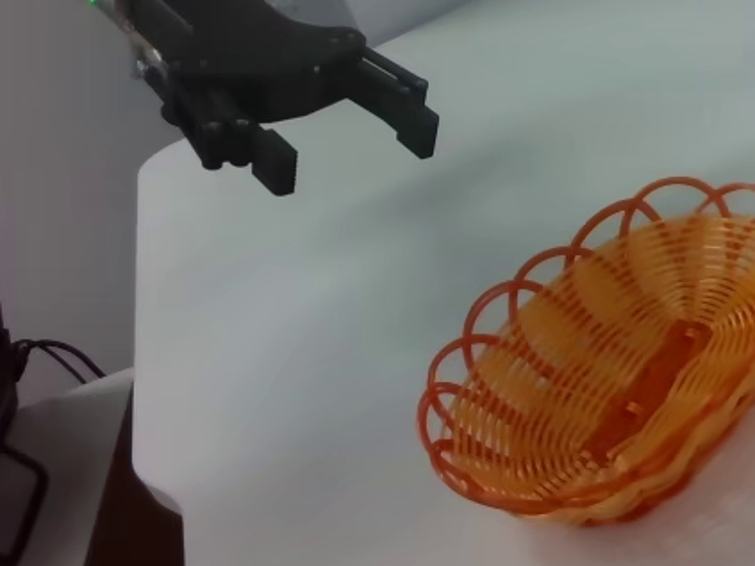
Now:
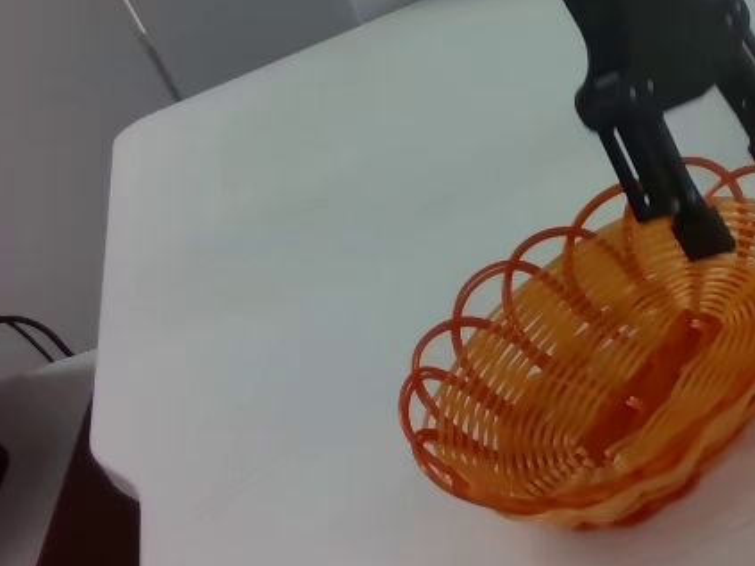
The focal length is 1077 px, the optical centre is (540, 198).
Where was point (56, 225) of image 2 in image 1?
[84, 250]
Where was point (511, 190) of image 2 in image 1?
[515, 209]
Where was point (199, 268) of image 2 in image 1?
[225, 293]
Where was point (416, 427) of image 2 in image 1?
[433, 438]
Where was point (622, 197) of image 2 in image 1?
[616, 216]
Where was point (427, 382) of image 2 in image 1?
[442, 396]
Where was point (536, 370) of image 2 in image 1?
[542, 380]
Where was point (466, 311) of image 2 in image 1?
[476, 329]
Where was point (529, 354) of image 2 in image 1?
[535, 366]
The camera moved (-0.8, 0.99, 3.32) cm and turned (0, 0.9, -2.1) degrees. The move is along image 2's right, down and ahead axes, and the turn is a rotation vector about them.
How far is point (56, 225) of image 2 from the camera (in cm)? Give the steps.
In image 1: (84, 250)
Lens distortion: small
Corrected for the turn = (84, 250) rotated by (0, -0.9, 2.1) degrees = (62, 233)
Shift in y = 233 - 225 = 8 px, too small to triangulate
Depth ≈ 119.5 cm
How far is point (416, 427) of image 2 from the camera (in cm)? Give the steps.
In image 1: (433, 438)
Lens distortion: small
Corrected for the turn = (433, 438) rotated by (0, -0.9, 2.1) degrees = (407, 434)
Shift in x = 407 - 416 = -9 px, too small to triangulate
Depth ≈ 41.3 cm
